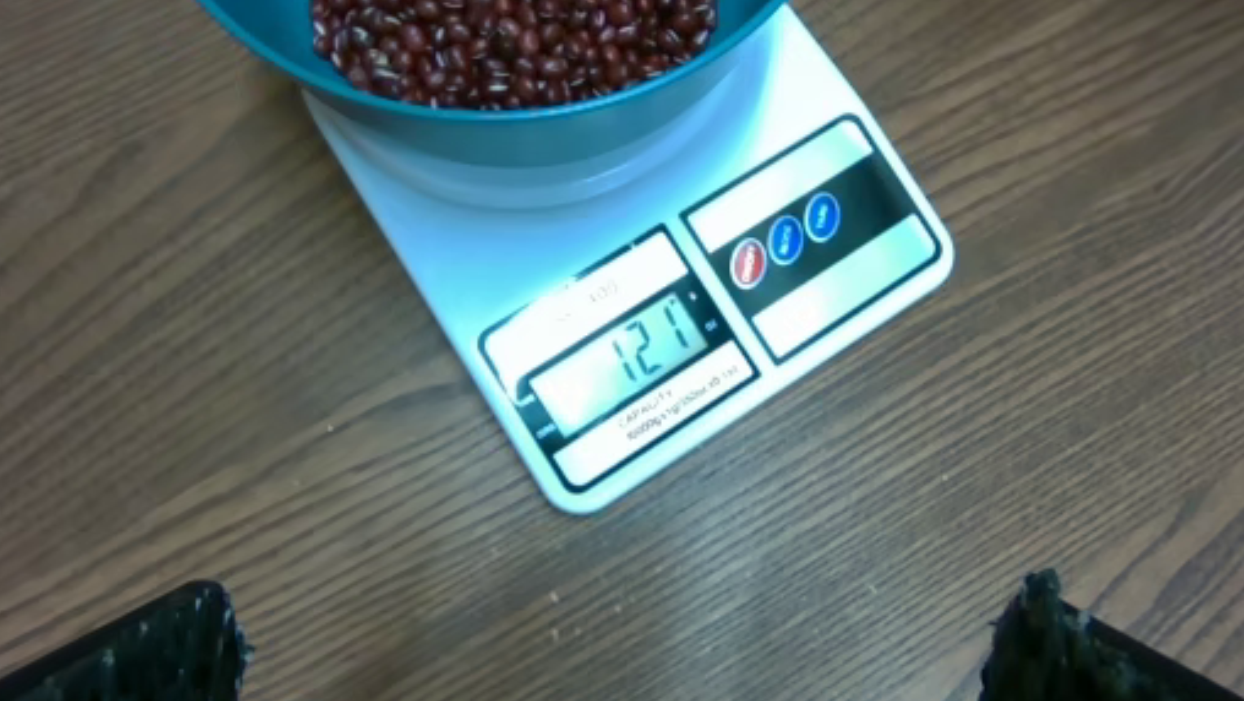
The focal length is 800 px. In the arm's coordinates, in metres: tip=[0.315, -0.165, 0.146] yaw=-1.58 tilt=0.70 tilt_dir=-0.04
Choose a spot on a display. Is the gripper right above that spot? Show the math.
Display: at (645, 346)
Going straight down, the gripper lands at: (610, 581)
Gap right in the picture ≈ 0.008 m
Gap up in the picture ≈ 0.068 m
Picture right, in the arm's axes = (cos(yaw), sin(yaw)) = (cos(-1.58), sin(-1.58)) = (-0.009, -1.000)
Picture up, in the arm's axes = (-sin(yaw), cos(yaw)) = (1.000, -0.009)
Move = gap right × picture right + gap up × picture up = 0.008 × (-0.009, -1.000) + 0.068 × (1.000, -0.009) = (0.068, -0.009) m
Target = tip + move = (0.315, -0.165) + (0.068, -0.009) = (0.383, -0.174) m
Distance to move = √(0.068² + (-0.009)²) = 0.069 m
Lined up (within 0.02 m)? 0.069 ≥ 0.02, so no
